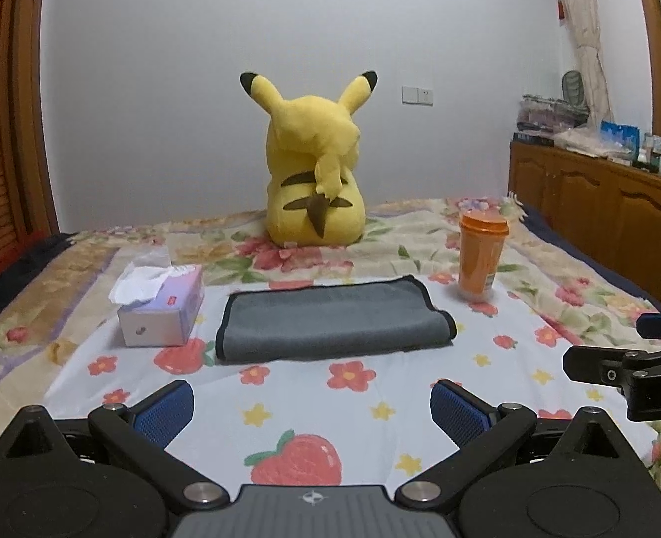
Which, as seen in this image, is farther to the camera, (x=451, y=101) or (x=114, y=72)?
(x=451, y=101)

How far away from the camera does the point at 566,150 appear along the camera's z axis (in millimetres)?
1471

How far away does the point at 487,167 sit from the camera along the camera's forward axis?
1974 millimetres

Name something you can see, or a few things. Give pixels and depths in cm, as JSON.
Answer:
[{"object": "tissue box", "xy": [163, 308], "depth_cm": 43.9}, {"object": "orange cup", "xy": [482, 255], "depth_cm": 54.9}, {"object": "grey towel", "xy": [330, 318], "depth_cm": 50.3}, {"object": "Pikachu plush", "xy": [314, 166], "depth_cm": 81.7}, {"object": "flower-print sheet", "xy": [362, 402], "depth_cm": 36.7}]

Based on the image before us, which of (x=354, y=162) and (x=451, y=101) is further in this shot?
(x=451, y=101)

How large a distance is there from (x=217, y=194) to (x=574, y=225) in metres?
1.779

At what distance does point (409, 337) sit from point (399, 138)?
1.621 m

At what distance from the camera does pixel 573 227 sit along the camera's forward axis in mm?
1484

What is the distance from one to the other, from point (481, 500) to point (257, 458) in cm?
28.7

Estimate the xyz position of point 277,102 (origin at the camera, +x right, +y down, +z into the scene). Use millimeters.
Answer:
(-116, -380, 775)

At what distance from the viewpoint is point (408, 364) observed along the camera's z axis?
426mm

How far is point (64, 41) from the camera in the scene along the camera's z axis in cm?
130.2

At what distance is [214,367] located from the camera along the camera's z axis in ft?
1.374

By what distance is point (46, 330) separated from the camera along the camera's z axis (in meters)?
0.482

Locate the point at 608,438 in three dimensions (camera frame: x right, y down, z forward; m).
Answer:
(0.071, 0.041, 0.066)

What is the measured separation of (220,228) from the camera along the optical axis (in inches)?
40.65

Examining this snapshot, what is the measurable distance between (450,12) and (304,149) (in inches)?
62.52
